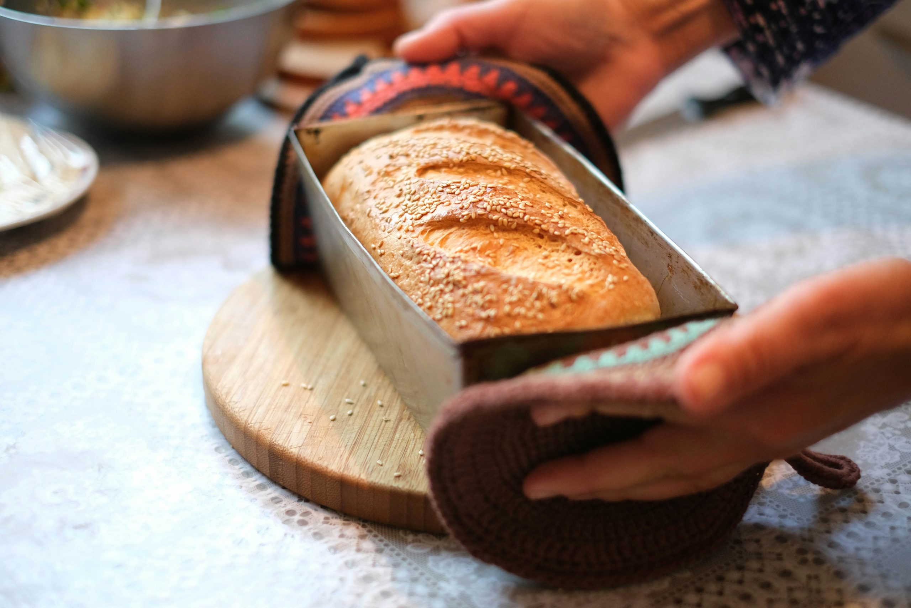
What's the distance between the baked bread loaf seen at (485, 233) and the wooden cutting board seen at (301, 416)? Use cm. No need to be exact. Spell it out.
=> twelve centimetres
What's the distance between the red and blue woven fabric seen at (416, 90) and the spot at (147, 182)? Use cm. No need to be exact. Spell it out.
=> twenty-two centimetres
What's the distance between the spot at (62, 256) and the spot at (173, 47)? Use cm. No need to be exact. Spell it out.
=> fifteen centimetres
